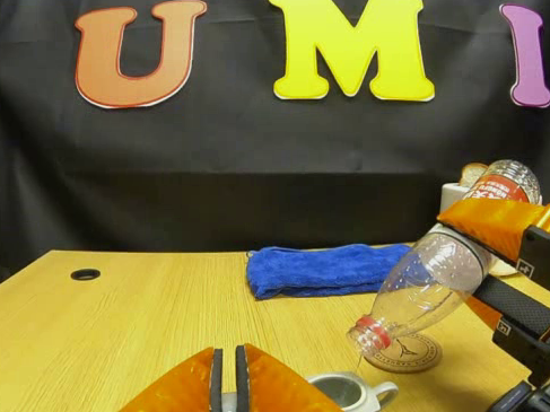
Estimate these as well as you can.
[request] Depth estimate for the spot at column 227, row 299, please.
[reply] 47.0 centimetres.
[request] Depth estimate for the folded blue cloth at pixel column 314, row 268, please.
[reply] 52.0 centimetres.
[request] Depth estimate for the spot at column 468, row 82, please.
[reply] 64.1 centimetres.
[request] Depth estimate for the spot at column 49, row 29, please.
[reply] 59.3 centimetres.
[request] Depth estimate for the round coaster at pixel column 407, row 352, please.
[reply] 33.2 centimetres.
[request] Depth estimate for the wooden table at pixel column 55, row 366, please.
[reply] 26.6 centimetres.
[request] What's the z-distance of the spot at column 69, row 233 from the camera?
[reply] 66.9 centimetres.
